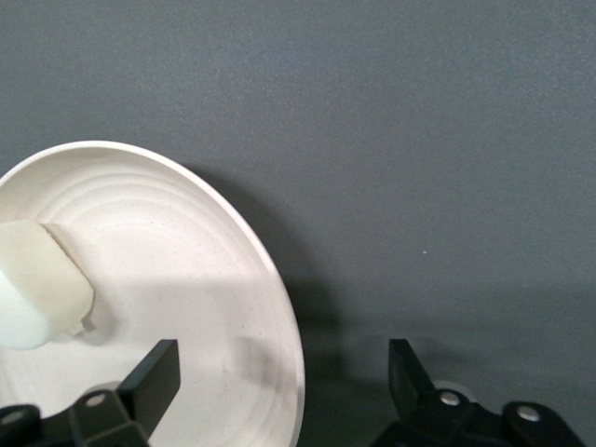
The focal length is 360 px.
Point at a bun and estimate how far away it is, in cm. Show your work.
Location: (37, 284)
Endpoints: (47, 231), (47, 342)
Span in the image = 342 - 231 = 111 px
True span ~ 5.4 cm
Distance from the camera = focal length * true span / span in the image = 360 * 5.4 / 111 = 17.5 cm
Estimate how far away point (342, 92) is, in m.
0.157
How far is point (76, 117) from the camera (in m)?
0.191
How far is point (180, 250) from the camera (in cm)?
17.2
